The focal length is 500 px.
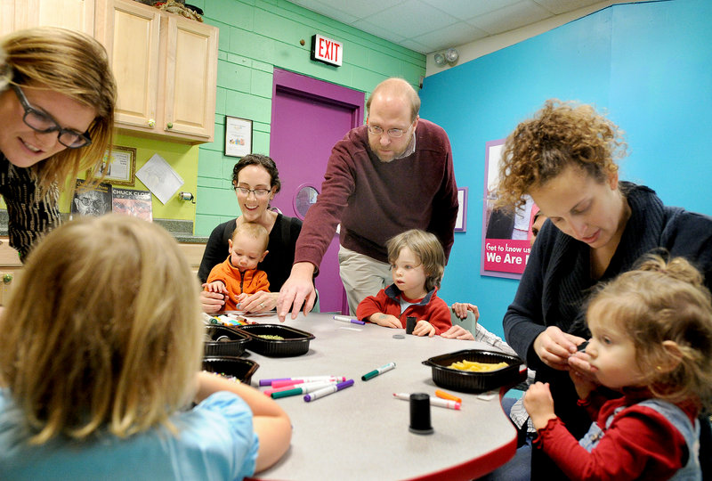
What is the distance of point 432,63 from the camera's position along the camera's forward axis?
16.4 ft

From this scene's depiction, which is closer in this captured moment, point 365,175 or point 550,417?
point 550,417

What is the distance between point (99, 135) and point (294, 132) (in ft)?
9.66

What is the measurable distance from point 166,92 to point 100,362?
3.03m

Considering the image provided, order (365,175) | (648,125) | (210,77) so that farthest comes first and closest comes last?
(210,77)
(648,125)
(365,175)

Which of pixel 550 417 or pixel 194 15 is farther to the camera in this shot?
pixel 194 15

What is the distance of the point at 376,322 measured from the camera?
1.87 metres

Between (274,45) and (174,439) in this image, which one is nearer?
(174,439)

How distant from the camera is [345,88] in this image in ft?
14.6

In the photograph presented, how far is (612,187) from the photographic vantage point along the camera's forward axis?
1.20 metres

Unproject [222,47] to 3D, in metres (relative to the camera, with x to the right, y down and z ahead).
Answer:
(-0.98, -1.42, 3.69)

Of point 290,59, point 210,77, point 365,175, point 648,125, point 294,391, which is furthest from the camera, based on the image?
point 290,59

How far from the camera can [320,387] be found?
98 centimetres

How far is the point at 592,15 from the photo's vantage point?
3225 millimetres

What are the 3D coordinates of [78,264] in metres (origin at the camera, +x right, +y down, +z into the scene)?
(-0.31, 0.03, 0.56)

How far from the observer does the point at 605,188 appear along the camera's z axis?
3.85 ft

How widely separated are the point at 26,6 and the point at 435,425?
3.10 m

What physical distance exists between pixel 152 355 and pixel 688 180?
3001mm

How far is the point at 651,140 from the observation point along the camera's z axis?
287cm

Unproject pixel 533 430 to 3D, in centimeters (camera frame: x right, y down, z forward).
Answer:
(53, 57, 149)

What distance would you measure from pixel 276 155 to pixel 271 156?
6 centimetres

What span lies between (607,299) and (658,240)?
27 centimetres

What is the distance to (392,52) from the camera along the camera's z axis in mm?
4777
